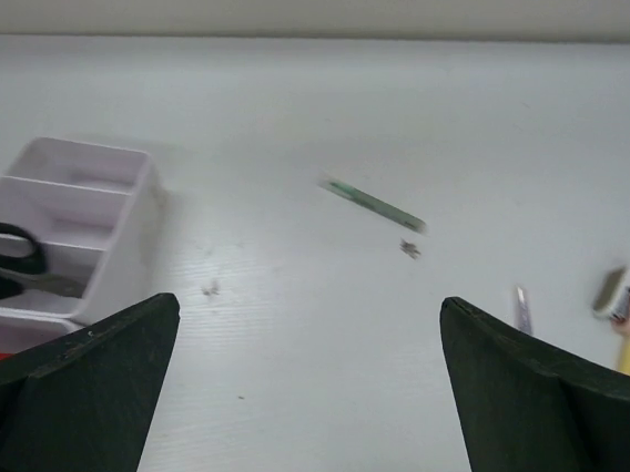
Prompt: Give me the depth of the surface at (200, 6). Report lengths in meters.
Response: about 0.448 meters

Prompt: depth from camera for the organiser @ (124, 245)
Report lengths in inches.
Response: about 12.3 inches

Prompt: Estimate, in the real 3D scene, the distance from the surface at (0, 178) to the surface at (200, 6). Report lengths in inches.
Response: about 10.2 inches

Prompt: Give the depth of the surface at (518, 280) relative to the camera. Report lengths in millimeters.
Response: about 439 millimeters

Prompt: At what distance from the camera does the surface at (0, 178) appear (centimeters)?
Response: about 30.9 centimeters

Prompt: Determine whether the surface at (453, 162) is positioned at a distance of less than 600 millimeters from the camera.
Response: yes

